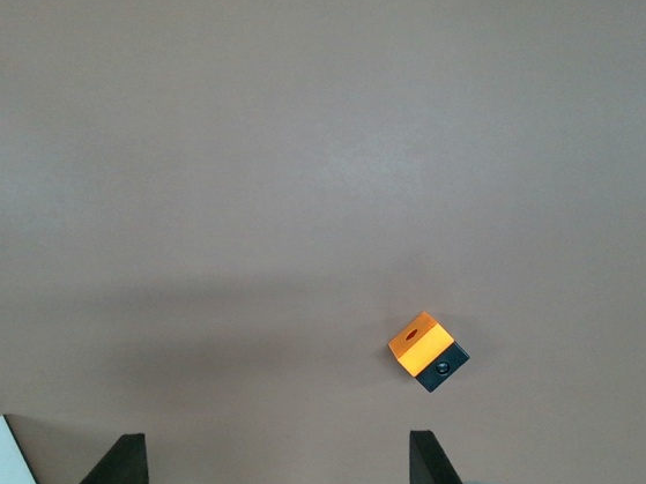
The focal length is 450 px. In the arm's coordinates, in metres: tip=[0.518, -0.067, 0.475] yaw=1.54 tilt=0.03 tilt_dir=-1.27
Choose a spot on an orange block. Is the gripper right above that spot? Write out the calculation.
Orange block: at (425, 350)
Where the gripper would land: (307, 275)
Offset right in the image: about 0.152 m
Offset up in the image: about -0.089 m
Image right, in the arm's axes = (cos(yaw), sin(yaw)) = (cos(1.54), sin(1.54)) = (0.031, 1.000)
Image up, in the arm's axes = (-sin(yaw), cos(yaw)) = (-1.000, 0.031)
Move = offset right * image right + offset up * image up = 0.152 * (0.031, 1.000) + (-0.089) * (-1.000, 0.031) = (0.094, 0.149) m
New position = tip + move = (0.518, -0.067) + (0.094, 0.149) = (0.612, 0.082) m
Distance to move = sqrt(0.094^2 + 0.149^2) = 0.176 m
Lined up (within 0.02 m)? 0.176 >= 0.02, so no
